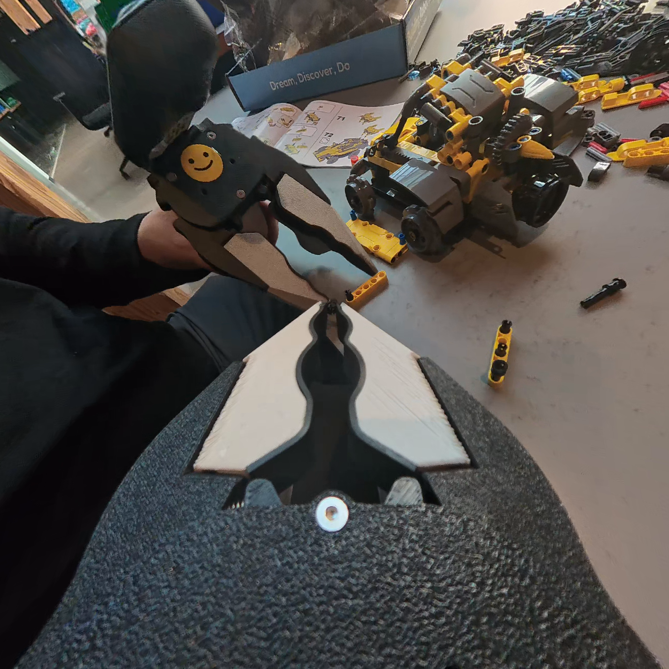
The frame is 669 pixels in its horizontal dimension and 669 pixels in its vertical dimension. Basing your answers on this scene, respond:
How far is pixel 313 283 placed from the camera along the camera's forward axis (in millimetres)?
261

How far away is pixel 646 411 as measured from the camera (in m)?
0.139

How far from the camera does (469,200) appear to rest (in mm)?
200

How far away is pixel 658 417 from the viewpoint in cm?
13.7

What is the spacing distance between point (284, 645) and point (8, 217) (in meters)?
0.446

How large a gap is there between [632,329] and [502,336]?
0.066 meters

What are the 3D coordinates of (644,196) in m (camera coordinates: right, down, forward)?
(0.215, -0.096, 0.195)

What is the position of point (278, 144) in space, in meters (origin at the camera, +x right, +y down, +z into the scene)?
(-0.080, -0.271, 0.400)

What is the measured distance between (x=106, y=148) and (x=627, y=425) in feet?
17.848

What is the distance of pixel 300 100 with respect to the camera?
0.489 m

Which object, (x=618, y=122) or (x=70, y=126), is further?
(x=70, y=126)

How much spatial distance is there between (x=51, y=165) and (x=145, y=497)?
652.0cm

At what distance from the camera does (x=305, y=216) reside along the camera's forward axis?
20.7cm

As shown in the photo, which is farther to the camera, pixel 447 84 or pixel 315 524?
pixel 447 84

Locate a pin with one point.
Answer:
(330, 308)

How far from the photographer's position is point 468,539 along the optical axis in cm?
4.8

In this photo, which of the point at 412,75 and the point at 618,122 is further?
the point at 412,75

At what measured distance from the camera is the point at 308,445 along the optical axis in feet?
0.235
